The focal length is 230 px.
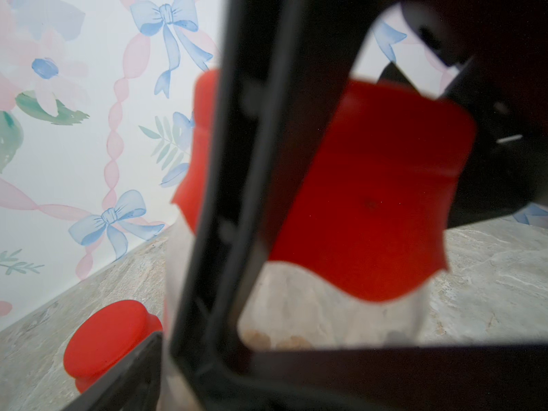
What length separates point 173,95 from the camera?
52.6cm

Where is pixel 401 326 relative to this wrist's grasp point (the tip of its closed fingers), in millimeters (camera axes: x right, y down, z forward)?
(103, 41, 92)

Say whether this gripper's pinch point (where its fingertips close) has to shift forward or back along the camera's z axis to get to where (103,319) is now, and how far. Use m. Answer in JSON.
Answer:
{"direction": "forward", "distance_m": 0.115}

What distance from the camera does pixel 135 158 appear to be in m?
0.499

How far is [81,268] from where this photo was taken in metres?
0.468

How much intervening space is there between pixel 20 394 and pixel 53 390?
0.149 ft

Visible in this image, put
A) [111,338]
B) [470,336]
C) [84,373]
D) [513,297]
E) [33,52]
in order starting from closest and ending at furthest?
1. [84,373]
2. [111,338]
3. [470,336]
4. [513,297]
5. [33,52]

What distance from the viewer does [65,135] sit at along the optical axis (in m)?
0.410

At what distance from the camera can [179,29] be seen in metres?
0.502

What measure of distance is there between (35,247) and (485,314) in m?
0.707

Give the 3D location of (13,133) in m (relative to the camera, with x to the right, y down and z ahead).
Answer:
(-0.406, -0.105, 0.366)

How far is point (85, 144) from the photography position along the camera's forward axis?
17.08 inches

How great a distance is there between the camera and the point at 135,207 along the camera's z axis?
519 millimetres

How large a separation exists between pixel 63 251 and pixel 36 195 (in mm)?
108

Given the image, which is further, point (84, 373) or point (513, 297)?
point (513, 297)

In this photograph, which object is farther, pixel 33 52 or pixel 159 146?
pixel 159 146

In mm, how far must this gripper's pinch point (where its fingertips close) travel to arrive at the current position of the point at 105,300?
437

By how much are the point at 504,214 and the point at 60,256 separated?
0.611 m

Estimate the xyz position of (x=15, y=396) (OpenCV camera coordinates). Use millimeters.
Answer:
(-331, 229, 296)

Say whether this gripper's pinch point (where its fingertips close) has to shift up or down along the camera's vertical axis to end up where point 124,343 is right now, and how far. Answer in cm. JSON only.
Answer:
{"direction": "down", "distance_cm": 5.4}

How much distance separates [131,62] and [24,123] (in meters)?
0.200

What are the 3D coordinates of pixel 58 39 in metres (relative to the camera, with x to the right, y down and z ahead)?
(-0.346, -0.250, 0.379)

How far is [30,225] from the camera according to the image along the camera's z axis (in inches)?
15.87

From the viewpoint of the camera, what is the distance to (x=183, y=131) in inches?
22.07

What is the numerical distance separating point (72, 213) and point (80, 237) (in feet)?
0.154

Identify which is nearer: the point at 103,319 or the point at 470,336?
the point at 103,319

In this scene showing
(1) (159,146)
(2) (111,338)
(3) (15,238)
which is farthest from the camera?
(1) (159,146)
